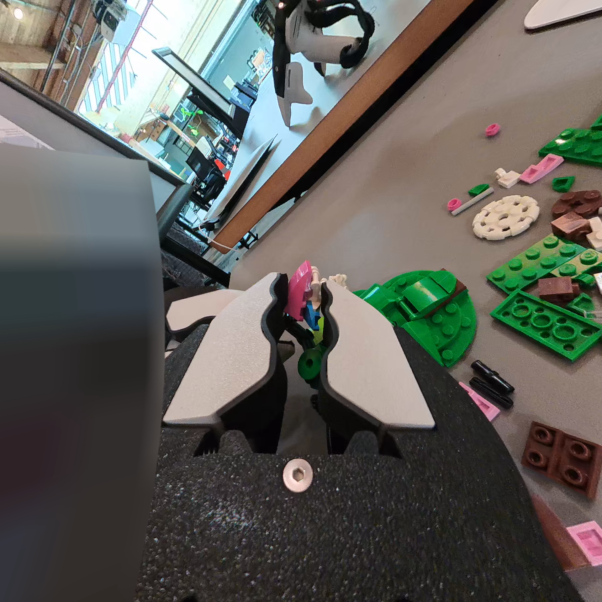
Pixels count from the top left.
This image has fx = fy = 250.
Could you check which is nearer to the camera, the surface at (570, 294) or the surface at (426, 497)?
The surface at (426, 497)
Looking at this photo, what's the depth of the surface at (260, 598), in centimetres? Roughly is fine. Spell it out.
Four centimetres
Estimate the distance that separates the surface at (38, 121) and the surface at (426, 497). [centimetres] Roughly is fine. Spell it out.
Fifty-seven centimetres
